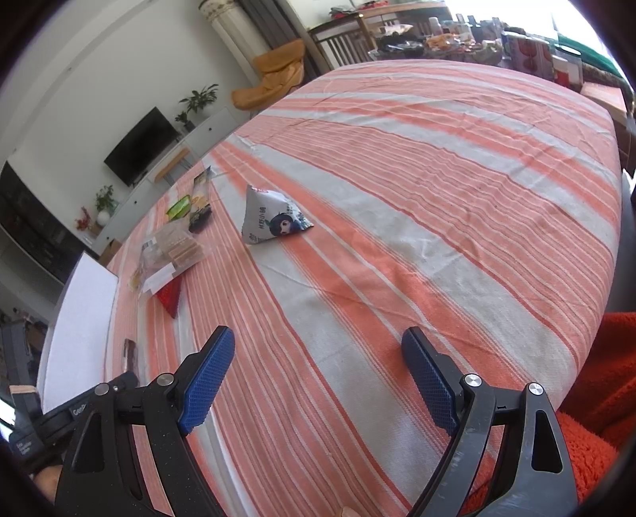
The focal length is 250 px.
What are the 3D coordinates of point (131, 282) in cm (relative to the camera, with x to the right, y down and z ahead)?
(-29.1, 3.2, 30.9)

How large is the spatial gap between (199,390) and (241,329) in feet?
0.34

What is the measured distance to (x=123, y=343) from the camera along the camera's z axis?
256 mm

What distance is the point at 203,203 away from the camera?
0.32 metres

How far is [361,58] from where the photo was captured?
150.3 cm

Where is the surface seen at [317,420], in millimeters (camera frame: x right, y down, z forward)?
(1, 86, 114)

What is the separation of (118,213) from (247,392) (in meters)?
3.13

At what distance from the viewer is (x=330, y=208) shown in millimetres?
205

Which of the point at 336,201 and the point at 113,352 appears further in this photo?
the point at 113,352

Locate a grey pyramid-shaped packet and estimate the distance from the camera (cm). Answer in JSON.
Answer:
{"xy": [274, 219], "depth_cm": 19.7}

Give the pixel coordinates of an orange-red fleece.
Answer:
(596,382)

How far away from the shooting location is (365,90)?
35.2 centimetres

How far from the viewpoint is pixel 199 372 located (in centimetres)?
7.6

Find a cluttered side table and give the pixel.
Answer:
(457, 40)

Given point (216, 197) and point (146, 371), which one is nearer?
point (146, 371)

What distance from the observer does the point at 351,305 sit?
0.15 metres

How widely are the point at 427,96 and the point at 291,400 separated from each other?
0.38 metres

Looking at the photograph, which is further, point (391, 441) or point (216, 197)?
point (216, 197)

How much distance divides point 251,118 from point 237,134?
186.0 cm

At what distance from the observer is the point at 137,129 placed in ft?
6.28
